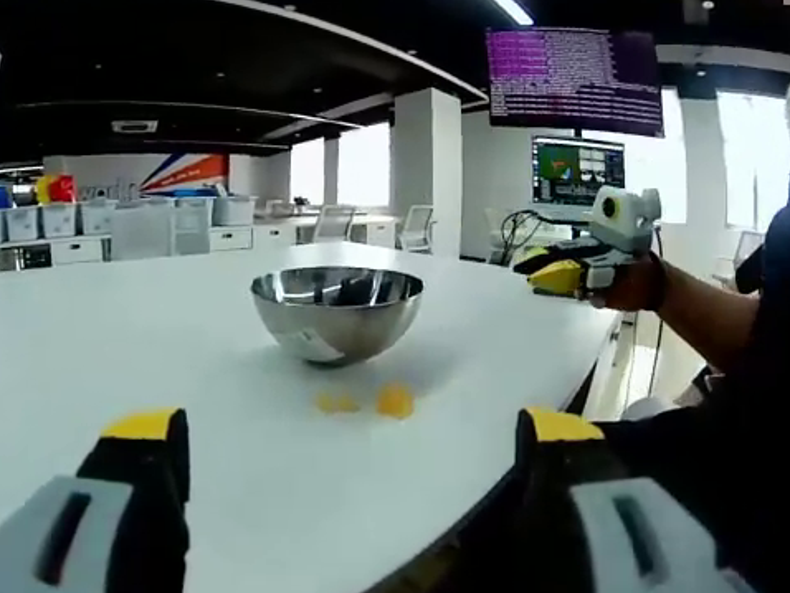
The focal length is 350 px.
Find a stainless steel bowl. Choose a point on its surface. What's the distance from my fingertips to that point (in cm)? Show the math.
Where the fingertips would meet: at (346, 382), depth ≈ 12.4 cm
Stainless steel bowl: at (329, 314), depth ≈ 30.9 cm
Ahead = object depth − fingertip depth = 30.9 − 12.4 = 18.5 cm
Right of the fingertips ≈ -1.9 cm
Down from the fingertips ≈ 1.0 cm
Total distance = √(ahead² + right² + down²) = √(18.5² + (-1.9)² + 1.0²) = 18.6 cm
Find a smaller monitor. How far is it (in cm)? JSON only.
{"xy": [571, 166], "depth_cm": 94.7}
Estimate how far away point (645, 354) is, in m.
1.757
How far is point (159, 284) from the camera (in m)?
0.714
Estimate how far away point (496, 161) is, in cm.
474.7
